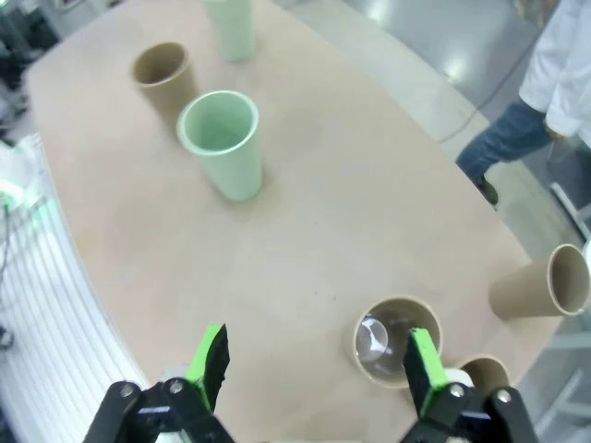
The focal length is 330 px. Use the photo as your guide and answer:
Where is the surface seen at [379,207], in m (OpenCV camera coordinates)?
(0.127, -0.039, 0.489)

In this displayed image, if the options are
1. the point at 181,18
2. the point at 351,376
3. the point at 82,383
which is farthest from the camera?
the point at 181,18

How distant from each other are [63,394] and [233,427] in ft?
1.425

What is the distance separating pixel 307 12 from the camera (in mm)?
1831

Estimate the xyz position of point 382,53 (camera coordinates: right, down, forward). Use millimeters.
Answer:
(520, -1083, 1748)

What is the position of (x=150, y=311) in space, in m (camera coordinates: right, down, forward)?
(-0.213, 0.115, 0.444)

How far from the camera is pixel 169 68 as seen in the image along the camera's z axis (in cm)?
42.6

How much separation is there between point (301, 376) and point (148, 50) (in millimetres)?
502

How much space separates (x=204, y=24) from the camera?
61.0 cm

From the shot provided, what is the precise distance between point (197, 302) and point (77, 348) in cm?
35.9

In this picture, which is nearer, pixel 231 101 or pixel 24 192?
pixel 231 101

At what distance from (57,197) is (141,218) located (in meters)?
0.199

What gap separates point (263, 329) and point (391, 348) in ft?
0.591

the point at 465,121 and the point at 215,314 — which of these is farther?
the point at 465,121

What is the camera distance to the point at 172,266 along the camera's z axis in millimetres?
464

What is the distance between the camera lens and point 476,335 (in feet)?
1.419

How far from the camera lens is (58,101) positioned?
560 millimetres

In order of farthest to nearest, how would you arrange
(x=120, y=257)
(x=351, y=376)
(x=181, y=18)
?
(x=181, y=18), (x=120, y=257), (x=351, y=376)

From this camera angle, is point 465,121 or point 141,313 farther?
point 465,121

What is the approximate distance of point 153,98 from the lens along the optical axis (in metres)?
0.387

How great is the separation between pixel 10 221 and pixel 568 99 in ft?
4.658

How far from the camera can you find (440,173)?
506 mm

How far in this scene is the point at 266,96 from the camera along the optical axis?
548 mm
